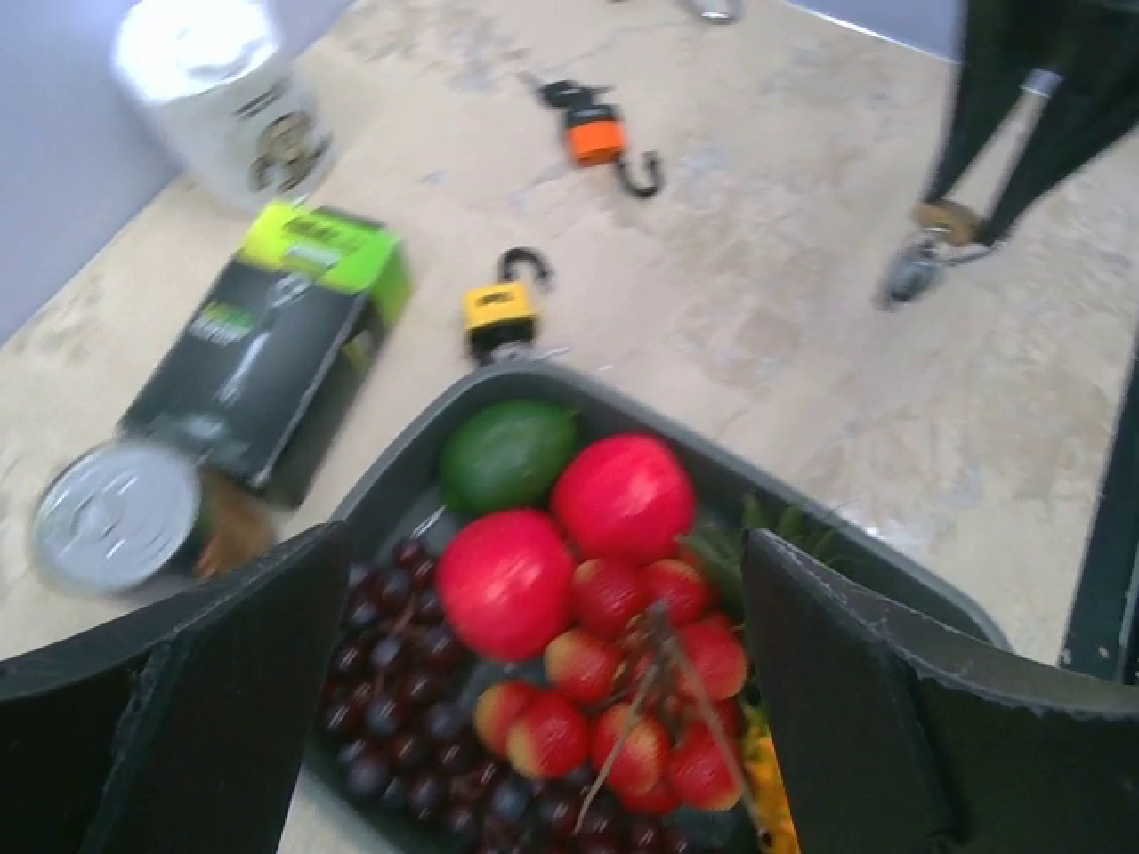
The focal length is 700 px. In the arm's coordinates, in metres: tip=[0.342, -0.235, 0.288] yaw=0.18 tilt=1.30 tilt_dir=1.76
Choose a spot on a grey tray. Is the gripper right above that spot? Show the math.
Grey tray: pixel (394, 497)
Where the gripper would land: (573, 670)
Error right in the image ≈ -0.102 m
Error up in the image ≈ 0.098 m
Image right, in the arm's axes = (cos(yaw), sin(yaw)) = (cos(0.18), sin(0.18)) = (0.984, 0.179)
Image up, in the arm's axes = (-sin(yaw), cos(yaw)) = (-0.179, 0.984)
Move = error right × image right + error up × image up = -0.102 × (0.984, 0.179) + 0.098 × (-0.179, 0.984) = (-0.118, 0.078) m
Goal = tip + move = (0.342, -0.235) + (-0.118, 0.078) = (0.224, -0.157) m
Distance to move = √((-0.118)² + 0.078²) = 0.141 m
Lined up (within 0.02 m)? 0.141 ≥ 0.02, so no
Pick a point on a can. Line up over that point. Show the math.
Can: pixel (132, 515)
Where the gripper would land: (573, 670)
Error right in the image ≈ -0.204 m
Error up in the image ≈ 0.064 m
Image right, in the arm's axes = (cos(yaw), sin(yaw)) = (cos(0.18), sin(0.18)) = (0.984, 0.179)
Image up, in the arm's axes = (-sin(yaw), cos(yaw)) = (-0.179, 0.984)
Move = error right × image right + error up × image up = -0.204 × (0.984, 0.179) + 0.064 × (-0.179, 0.984) = (-0.212, 0.026) m
Goal = tip + move = (0.342, -0.235) + (-0.212, 0.026) = (0.130, -0.209) m
Distance to move = √((-0.212)² + 0.026²) = 0.214 m
Lined up already (within 0.02 m)? 0.214 ≥ 0.02, so no
